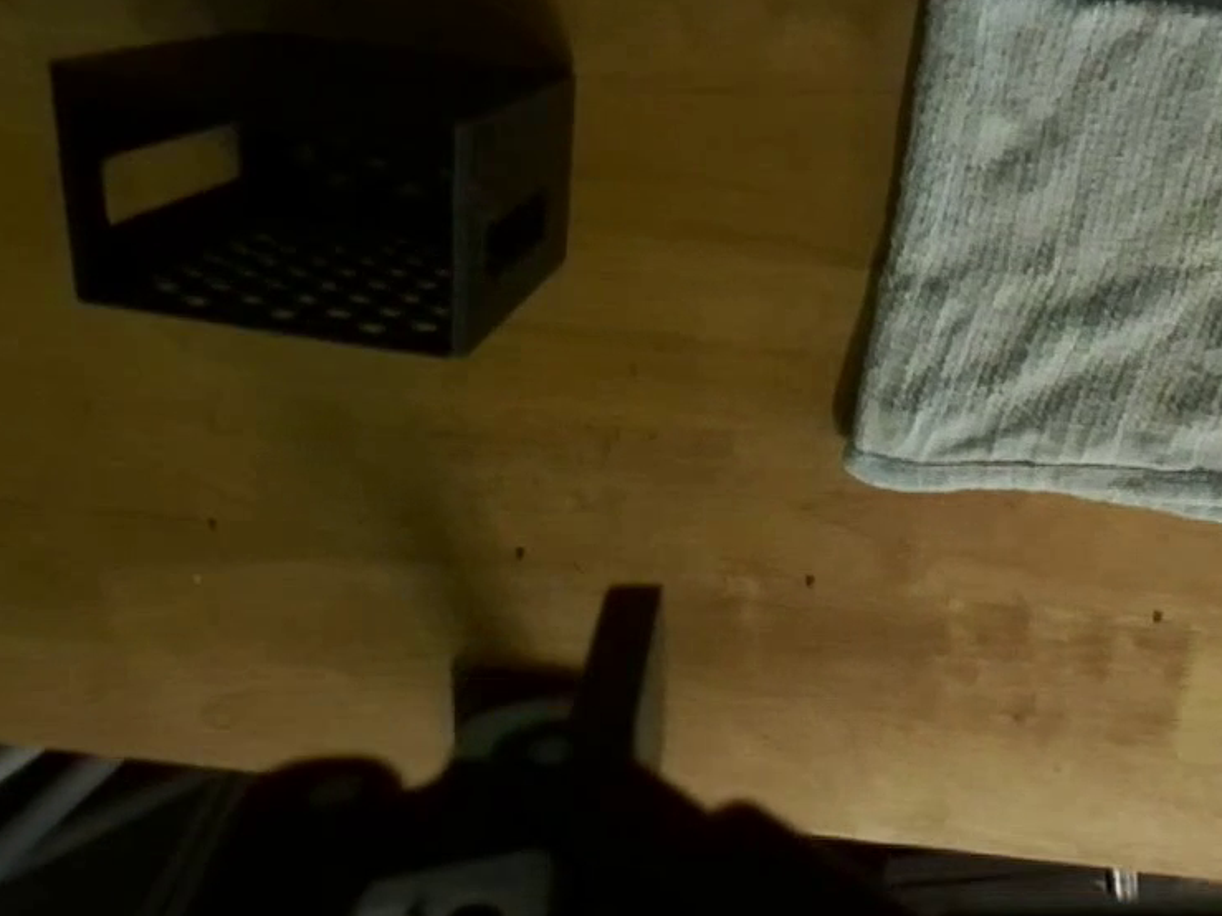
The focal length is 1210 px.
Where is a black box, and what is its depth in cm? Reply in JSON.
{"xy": [381, 233], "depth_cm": 48.4}
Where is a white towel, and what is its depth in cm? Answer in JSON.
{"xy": [1174, 118], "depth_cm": 46.5}
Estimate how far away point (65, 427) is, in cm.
58.9
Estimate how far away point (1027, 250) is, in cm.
49.4
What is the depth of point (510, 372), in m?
0.548
